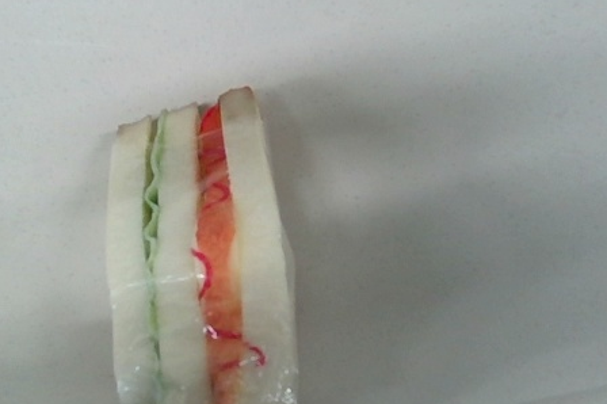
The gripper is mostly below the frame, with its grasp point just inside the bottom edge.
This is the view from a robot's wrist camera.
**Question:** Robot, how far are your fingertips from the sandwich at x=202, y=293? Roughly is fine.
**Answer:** 0.06 m

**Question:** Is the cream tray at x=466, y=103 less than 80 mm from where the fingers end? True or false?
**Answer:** False

